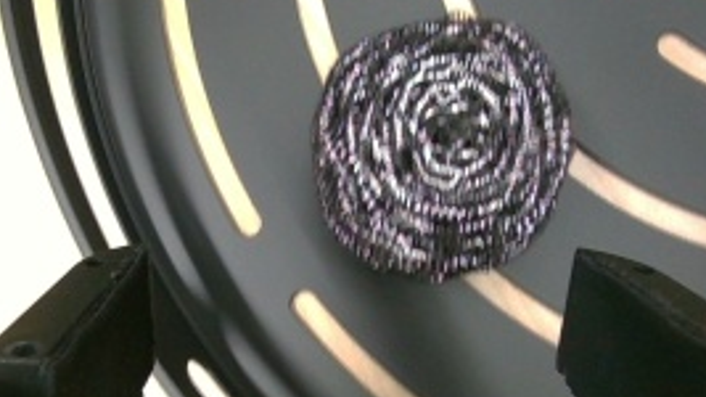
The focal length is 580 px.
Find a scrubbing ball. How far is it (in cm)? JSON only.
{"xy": [448, 141], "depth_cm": 12.1}
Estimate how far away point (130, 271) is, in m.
0.087
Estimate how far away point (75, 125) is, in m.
0.171
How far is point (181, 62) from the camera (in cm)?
17.1
